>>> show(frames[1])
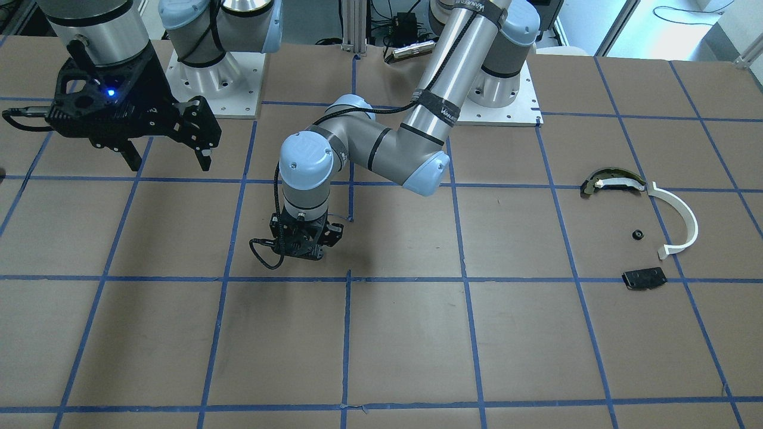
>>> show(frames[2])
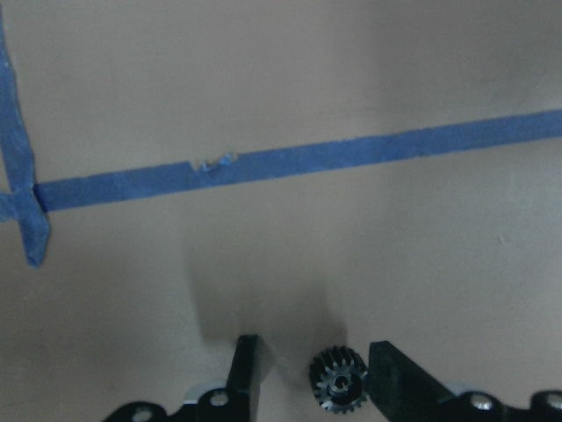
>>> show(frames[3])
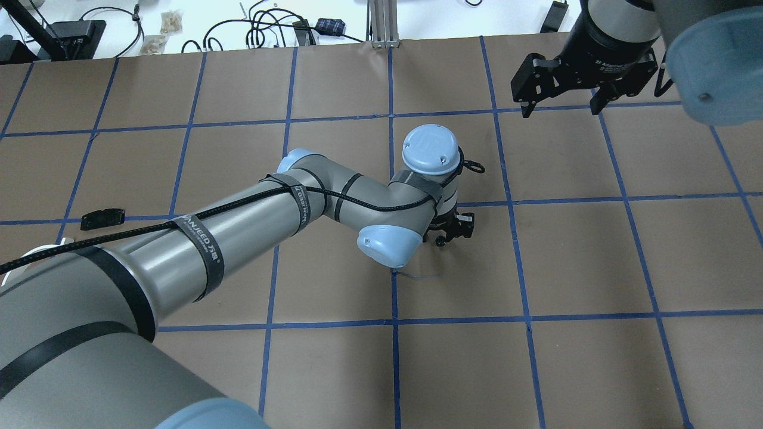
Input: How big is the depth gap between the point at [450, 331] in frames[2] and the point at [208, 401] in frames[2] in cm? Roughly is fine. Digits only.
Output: 5
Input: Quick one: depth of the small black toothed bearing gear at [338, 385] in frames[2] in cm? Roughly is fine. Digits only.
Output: 15
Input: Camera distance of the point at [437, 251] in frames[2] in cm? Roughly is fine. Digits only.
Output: 15
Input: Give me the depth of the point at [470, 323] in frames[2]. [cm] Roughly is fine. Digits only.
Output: 16
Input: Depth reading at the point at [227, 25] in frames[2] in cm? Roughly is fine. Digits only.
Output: 13
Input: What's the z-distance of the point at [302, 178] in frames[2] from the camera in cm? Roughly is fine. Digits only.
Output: 14
